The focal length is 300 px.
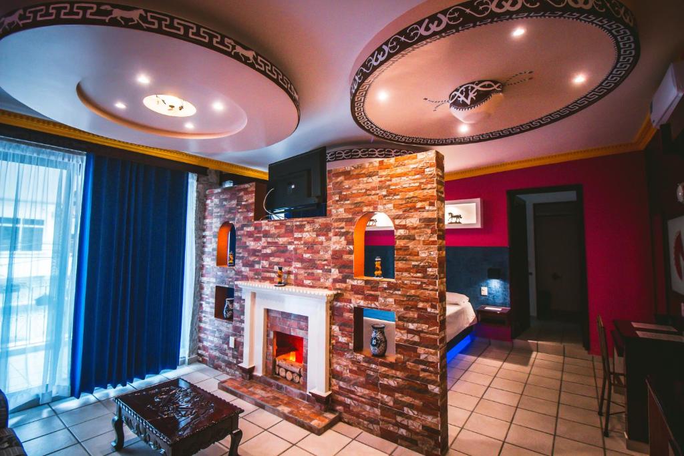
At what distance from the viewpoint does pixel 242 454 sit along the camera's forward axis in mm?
2408

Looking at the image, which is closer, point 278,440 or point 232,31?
point 232,31

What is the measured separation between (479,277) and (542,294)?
2781 millimetres

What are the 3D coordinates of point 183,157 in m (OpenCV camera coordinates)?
(-2.23, -1.00, 4.23)

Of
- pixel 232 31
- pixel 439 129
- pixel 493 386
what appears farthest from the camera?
pixel 493 386

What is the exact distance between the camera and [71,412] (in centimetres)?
303

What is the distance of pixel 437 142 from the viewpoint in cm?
328

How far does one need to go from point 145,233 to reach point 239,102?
2674mm

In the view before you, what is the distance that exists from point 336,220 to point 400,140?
1.08 m

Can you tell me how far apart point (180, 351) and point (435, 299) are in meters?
3.77

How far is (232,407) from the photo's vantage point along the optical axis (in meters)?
2.35

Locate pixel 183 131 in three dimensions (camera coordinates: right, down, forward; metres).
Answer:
(-1.58, -0.96, 3.00)

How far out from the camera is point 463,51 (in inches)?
66.2

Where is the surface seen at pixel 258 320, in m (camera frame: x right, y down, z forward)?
(-1.01, 1.11, 3.63)

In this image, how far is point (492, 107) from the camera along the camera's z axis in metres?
2.17

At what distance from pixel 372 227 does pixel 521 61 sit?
434 centimetres

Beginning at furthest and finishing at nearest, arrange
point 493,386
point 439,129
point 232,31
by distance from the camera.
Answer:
1. point 493,386
2. point 439,129
3. point 232,31

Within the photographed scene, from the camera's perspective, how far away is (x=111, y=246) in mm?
3570

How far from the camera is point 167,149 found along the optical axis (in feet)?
12.1

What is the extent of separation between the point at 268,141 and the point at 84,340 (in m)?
2.99

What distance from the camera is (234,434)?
229 centimetres

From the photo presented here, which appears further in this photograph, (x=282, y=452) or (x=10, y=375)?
(x=10, y=375)

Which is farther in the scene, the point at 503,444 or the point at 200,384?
the point at 200,384
